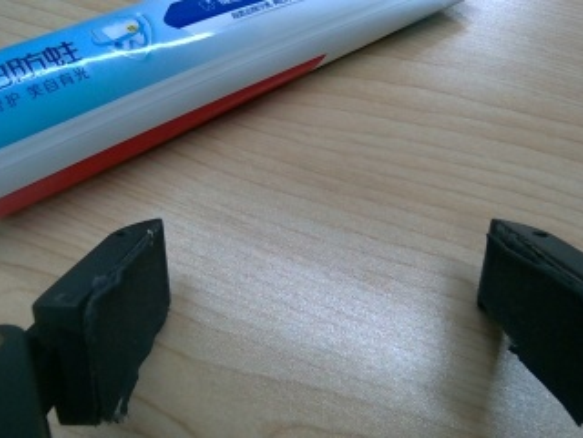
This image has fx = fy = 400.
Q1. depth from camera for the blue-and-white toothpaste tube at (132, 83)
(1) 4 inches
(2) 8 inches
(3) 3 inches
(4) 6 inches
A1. (1) 4 inches

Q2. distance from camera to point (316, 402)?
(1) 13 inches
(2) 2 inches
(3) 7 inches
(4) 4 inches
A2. (4) 4 inches

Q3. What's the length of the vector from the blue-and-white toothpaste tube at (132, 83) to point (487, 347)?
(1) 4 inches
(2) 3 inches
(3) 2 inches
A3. (1) 4 inches

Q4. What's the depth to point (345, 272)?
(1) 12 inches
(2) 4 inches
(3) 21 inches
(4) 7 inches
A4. (2) 4 inches

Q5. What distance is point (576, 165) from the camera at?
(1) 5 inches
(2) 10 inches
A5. (1) 5 inches

